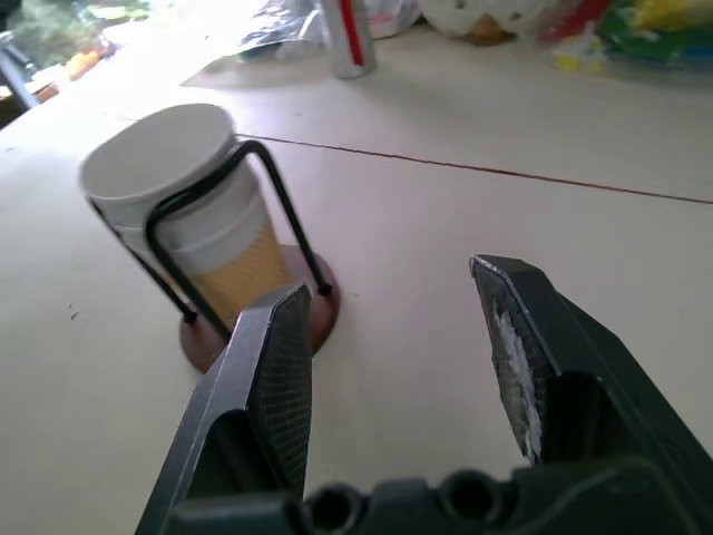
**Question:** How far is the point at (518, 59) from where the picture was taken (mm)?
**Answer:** 433 mm.

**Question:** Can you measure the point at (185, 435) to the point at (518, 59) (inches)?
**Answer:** 18.8 in.

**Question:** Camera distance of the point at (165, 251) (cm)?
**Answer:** 18.8 cm.

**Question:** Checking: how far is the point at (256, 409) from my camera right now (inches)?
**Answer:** 2.5 in.

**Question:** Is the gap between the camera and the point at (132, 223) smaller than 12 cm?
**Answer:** No.

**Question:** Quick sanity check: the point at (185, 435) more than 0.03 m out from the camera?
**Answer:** Yes.

